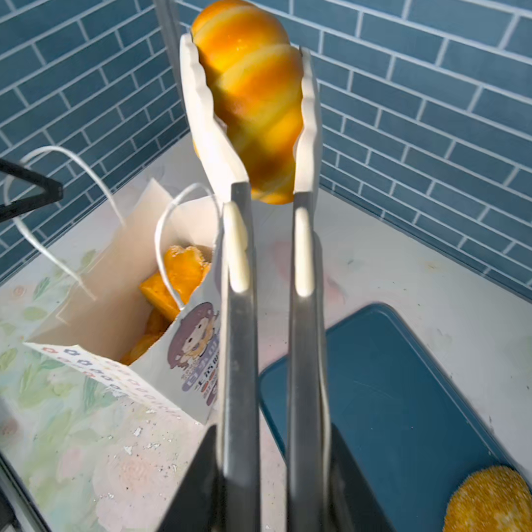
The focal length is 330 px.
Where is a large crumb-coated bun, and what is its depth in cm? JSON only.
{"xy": [490, 504], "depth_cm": 40.0}
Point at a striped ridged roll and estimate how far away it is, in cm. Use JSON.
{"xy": [251, 62], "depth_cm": 14.8}
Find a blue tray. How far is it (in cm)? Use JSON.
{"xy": [418, 438], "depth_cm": 48.6}
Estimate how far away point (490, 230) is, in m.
0.565
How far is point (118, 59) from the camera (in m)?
0.679
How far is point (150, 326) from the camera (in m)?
0.495
